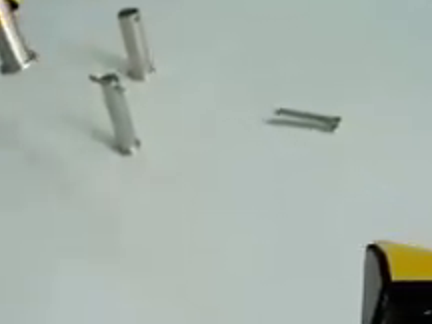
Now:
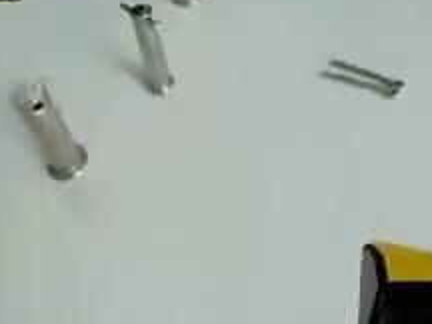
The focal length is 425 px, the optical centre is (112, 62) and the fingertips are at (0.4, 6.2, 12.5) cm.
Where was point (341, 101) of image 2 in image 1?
[289, 143]
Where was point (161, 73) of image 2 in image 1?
[128, 136]
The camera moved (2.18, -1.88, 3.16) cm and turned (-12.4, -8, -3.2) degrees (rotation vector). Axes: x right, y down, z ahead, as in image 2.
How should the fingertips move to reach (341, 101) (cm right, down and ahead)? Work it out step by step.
In image 1: (289, 143)
Lens distortion: too large to triangulate
Depth by eye ~ 22.8 cm
Right of the camera ~ 13.7 cm
Down from the camera ~ 2.3 cm
Offset = (right, down, depth) - fingertips = (13.7, 2.3, 22.8) - (0.4, 6.2, 12.5) = (13.3, -3.9, 10.3) cm
Between the fingers? no
